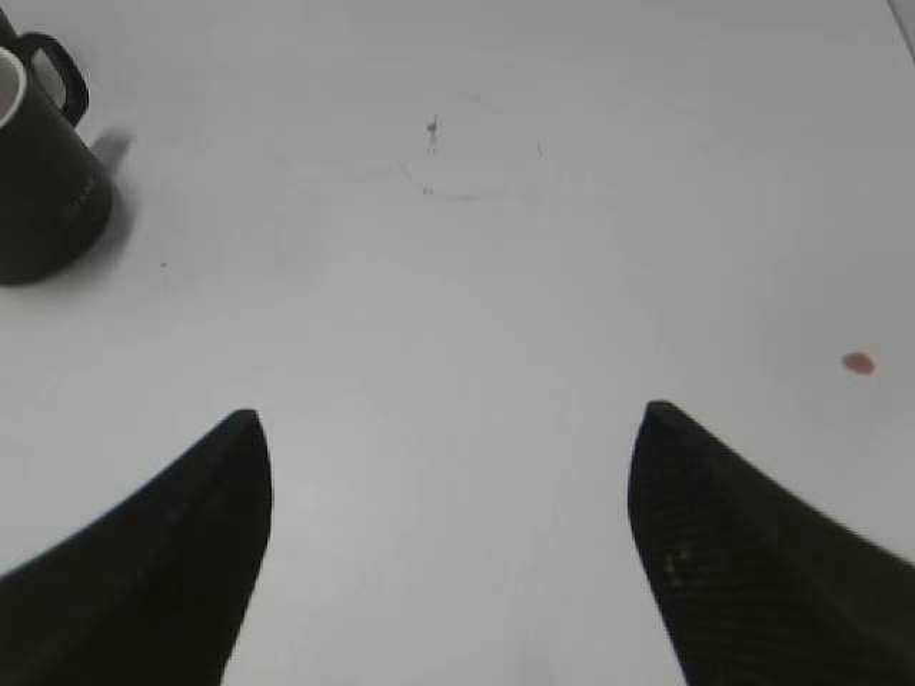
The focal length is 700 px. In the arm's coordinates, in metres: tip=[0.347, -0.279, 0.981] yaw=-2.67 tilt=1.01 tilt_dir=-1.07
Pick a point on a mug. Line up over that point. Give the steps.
Mug: pixel (55, 186)
Spot straight below the gripper: (472, 647)
Offset right in the picture ≈ -0.198 m
Offset up in the picture ≈ 0.204 m
Picture right, in the arm's axes = (cos(yaw), sin(yaw)) = (cos(-2.67), sin(-2.67)) = (-0.891, -0.454)
Picture up, in the arm's axes = (-sin(yaw), cos(yaw)) = (0.454, -0.891)
Move = offset right × picture right + offset up × picture up = -0.198 × (-0.891, -0.454) + 0.204 × (0.454, -0.891) = (0.269, -0.092) m
Target = tip + move = (0.347, -0.279) + (0.269, -0.092) = (0.616, -0.371) m
Distance to move = √(0.269² + (-0.092)²) = 0.284 m
Lined up before the move (within 0.02 m)? 0.284 ≥ 0.02, so no
